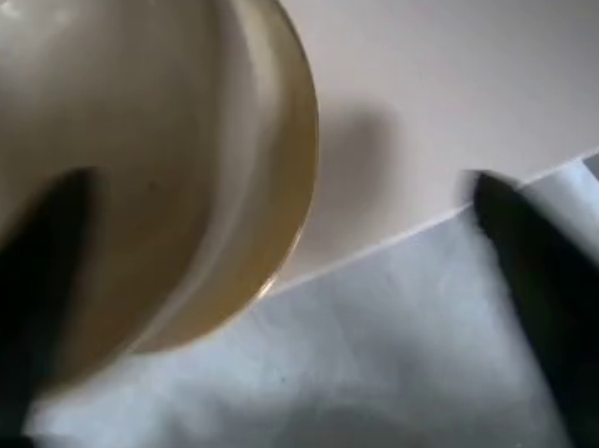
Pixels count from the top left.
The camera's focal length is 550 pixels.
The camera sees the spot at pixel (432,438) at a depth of 24.3 in.
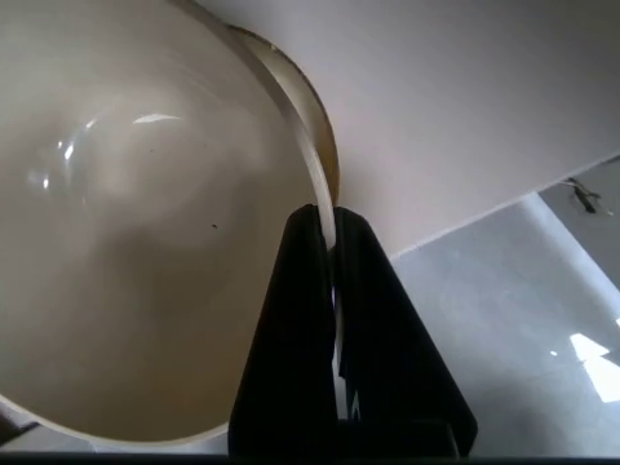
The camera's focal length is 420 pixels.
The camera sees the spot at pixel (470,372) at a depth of 23.1 in.
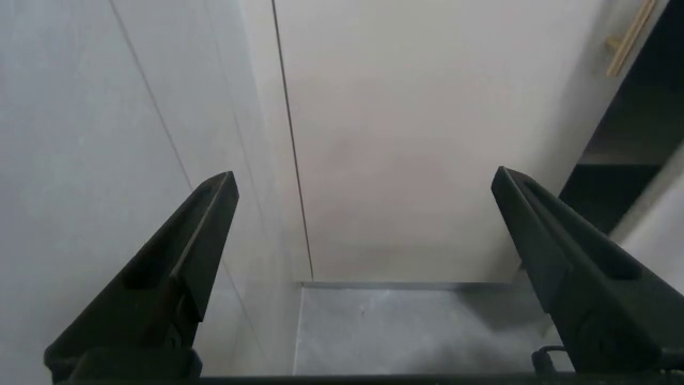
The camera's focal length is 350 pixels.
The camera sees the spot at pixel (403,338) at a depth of 28.5 in.
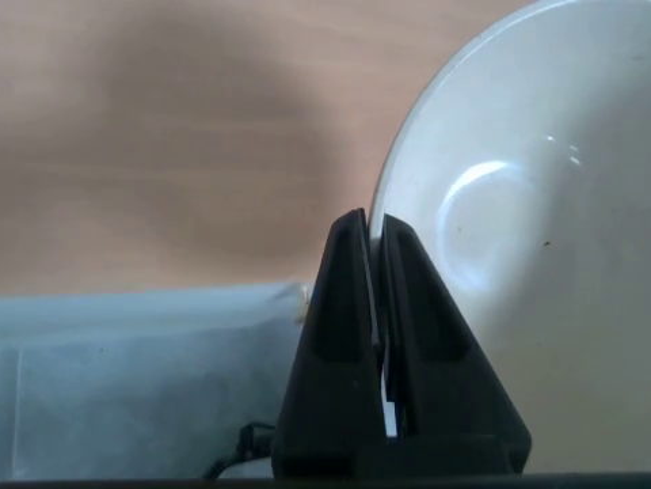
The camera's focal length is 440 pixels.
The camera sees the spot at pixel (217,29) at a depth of 9.8 in.
